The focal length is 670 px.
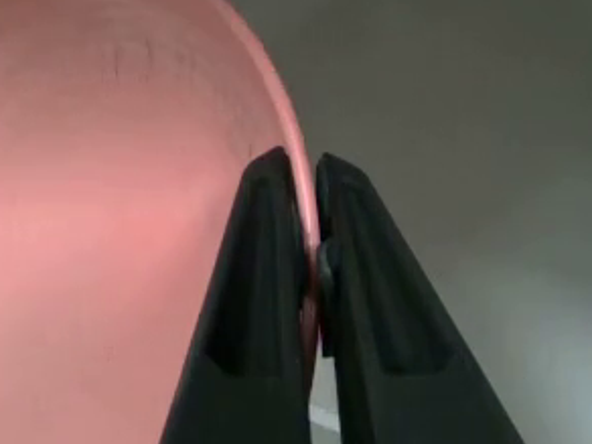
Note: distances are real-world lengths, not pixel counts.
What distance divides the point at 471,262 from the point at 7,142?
0.17 meters

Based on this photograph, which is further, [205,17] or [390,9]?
[390,9]

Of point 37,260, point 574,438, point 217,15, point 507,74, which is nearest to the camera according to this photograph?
point 217,15

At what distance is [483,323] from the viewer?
9.82 inches

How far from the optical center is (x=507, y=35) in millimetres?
328

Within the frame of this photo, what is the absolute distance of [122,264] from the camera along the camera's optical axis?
150 mm

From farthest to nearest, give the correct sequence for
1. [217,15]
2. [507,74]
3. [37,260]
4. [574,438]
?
1. [507,74]
2. [574,438]
3. [37,260]
4. [217,15]

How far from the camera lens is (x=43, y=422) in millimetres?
154

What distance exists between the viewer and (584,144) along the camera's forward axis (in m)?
0.29

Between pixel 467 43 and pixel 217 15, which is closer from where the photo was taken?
pixel 217 15

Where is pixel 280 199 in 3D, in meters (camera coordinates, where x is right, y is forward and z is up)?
(-0.003, 0.103, 0.004)

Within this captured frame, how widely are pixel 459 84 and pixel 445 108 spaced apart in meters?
0.02

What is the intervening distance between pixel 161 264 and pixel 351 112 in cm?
18.1

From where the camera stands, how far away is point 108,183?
15.4 cm

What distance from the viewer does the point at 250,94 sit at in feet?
0.42

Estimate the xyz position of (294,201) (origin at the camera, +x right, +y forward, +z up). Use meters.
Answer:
(0.000, 0.106, 0.003)

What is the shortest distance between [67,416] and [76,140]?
65 mm

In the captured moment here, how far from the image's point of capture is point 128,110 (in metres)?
0.15

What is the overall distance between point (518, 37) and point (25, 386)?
274 millimetres

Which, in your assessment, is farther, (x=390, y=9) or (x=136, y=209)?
(x=390, y=9)

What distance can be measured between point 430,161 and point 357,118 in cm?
4.0

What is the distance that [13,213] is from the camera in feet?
0.54

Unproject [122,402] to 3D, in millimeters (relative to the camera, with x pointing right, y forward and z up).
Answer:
(-38, 145, -39)
